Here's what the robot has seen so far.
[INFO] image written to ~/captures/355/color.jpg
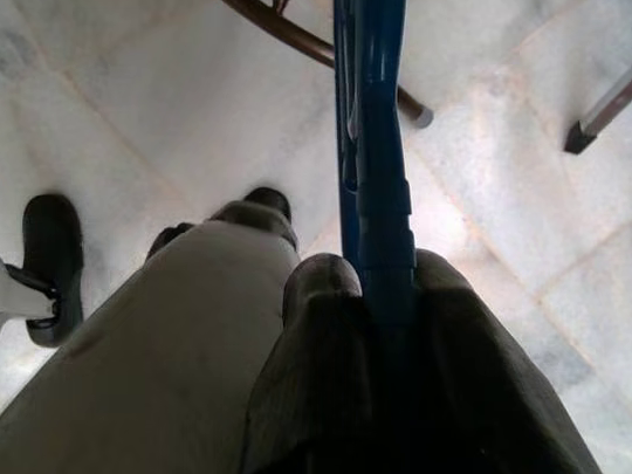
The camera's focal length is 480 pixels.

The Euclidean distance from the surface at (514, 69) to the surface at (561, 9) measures 9 cm.
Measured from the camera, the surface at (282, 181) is 58 cm away.
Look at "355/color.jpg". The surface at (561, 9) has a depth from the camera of 59 cm.
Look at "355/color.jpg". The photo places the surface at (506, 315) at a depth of 62 cm.
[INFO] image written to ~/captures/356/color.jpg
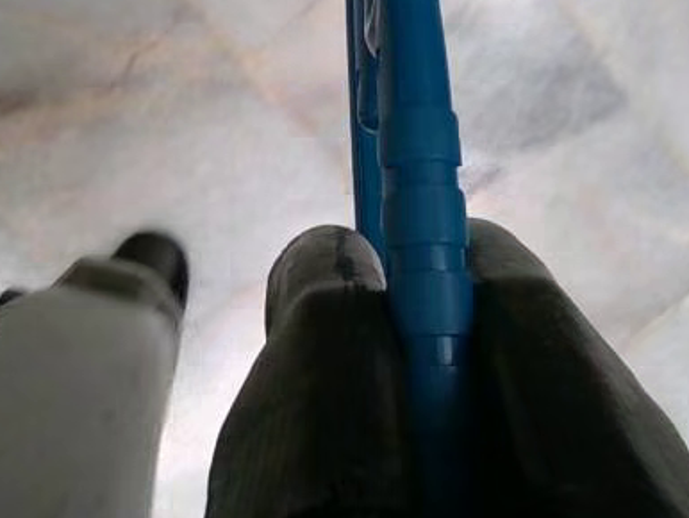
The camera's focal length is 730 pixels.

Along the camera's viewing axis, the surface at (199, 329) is 60 cm out.
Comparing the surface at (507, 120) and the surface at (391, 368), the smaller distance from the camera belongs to the surface at (391, 368).
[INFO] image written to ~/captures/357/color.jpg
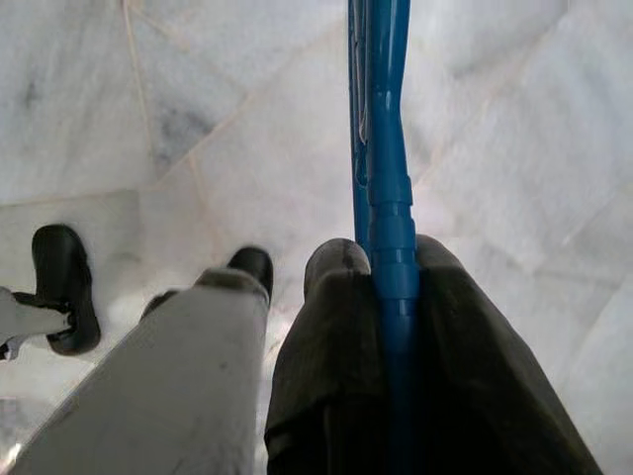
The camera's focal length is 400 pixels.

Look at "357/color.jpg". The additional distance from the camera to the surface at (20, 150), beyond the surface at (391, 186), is 50 cm.
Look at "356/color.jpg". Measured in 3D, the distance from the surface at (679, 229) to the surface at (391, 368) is 68 cm.
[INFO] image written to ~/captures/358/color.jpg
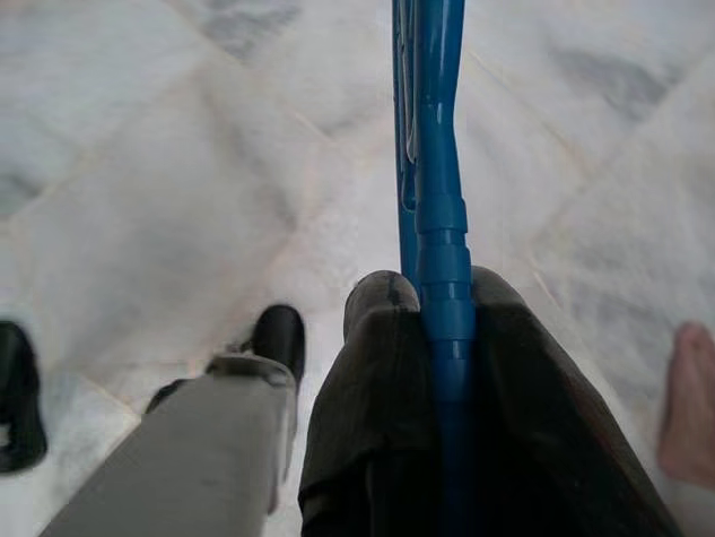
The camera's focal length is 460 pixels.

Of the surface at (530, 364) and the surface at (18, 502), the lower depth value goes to the surface at (530, 364).
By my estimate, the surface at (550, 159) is 69 cm from the camera.
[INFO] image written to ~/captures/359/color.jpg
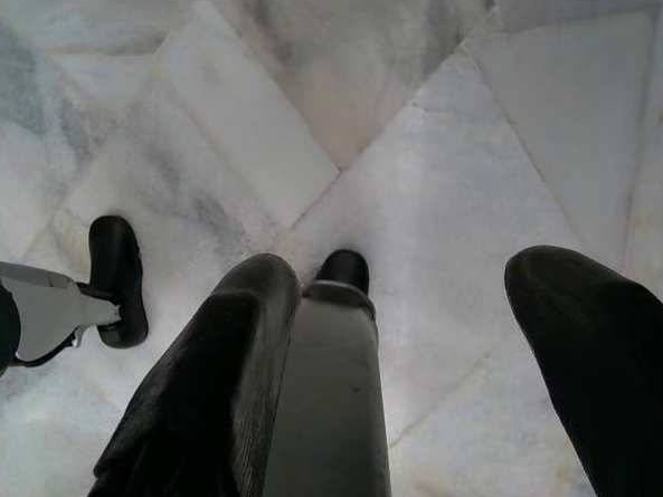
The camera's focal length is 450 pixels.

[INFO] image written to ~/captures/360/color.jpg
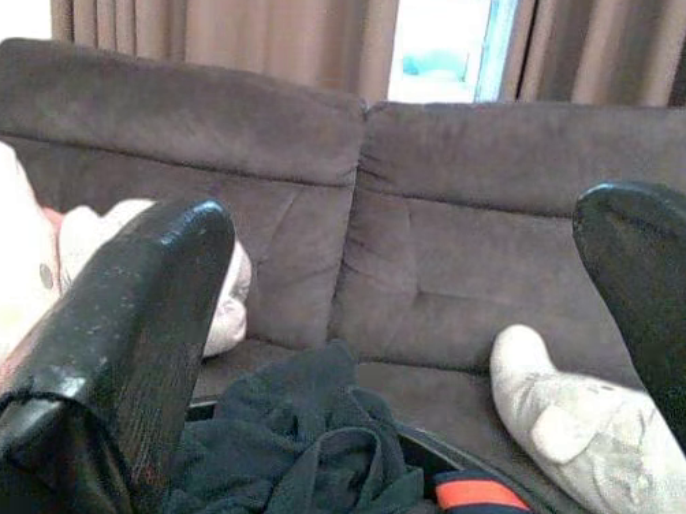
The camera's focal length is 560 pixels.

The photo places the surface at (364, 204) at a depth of 102 cm.
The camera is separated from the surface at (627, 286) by 10 cm.
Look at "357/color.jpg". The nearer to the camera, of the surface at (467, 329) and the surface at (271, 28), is the surface at (467, 329).
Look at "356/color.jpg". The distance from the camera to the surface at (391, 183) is 8 cm.
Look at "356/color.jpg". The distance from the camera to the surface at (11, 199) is 56 cm.
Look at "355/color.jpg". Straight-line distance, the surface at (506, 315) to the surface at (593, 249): 14 cm.
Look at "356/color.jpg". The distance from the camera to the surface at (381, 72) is 8 cm.
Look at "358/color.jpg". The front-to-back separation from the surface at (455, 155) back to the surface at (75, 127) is 52 cm.
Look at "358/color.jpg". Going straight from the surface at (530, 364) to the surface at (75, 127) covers 69 cm.
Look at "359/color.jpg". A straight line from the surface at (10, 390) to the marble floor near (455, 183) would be 73 cm long.
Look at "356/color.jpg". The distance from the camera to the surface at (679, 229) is 67 cm.
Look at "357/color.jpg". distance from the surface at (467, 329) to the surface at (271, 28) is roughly 62 cm
